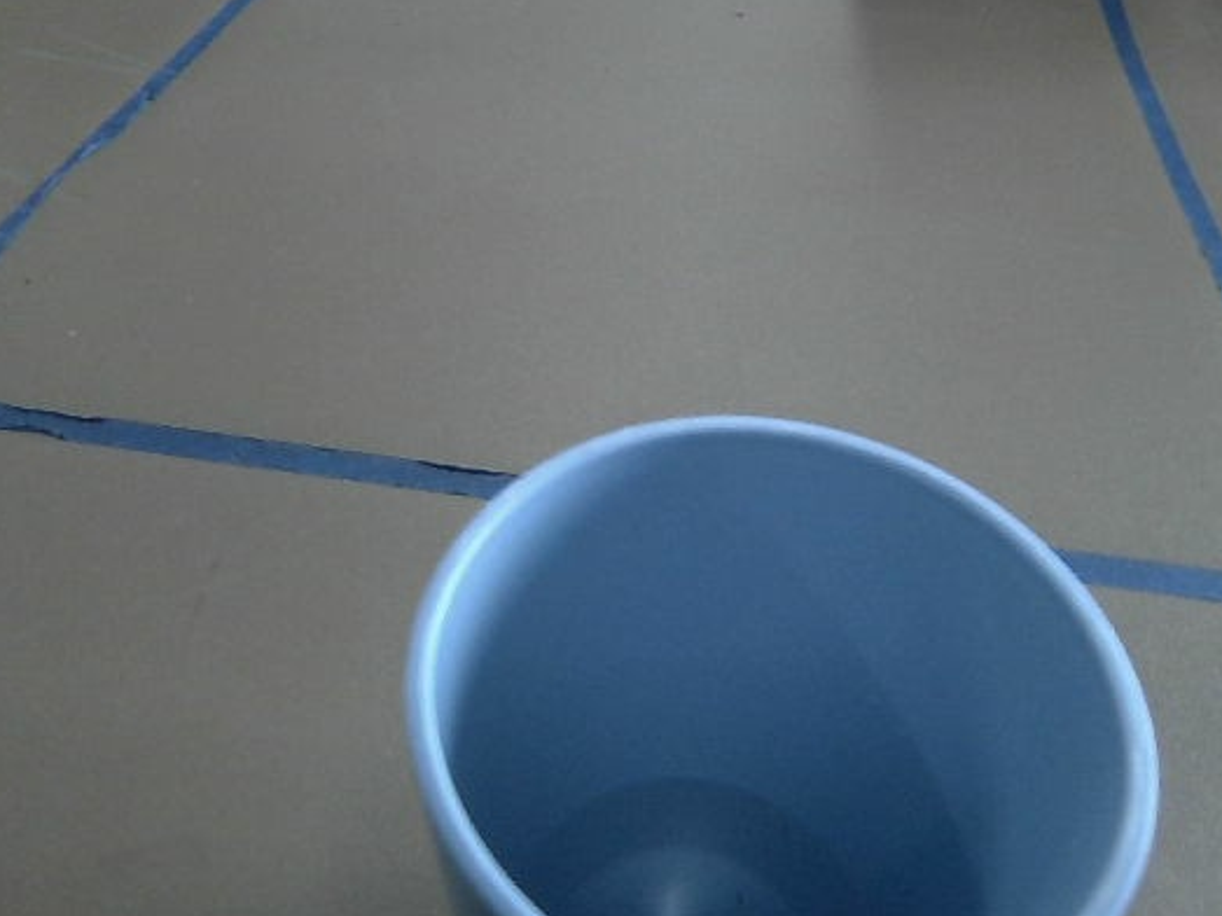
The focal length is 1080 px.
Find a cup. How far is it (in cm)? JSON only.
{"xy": [774, 716], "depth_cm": 17.7}
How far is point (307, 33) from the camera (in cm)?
47.2
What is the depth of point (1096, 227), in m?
0.383
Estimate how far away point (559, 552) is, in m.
0.145
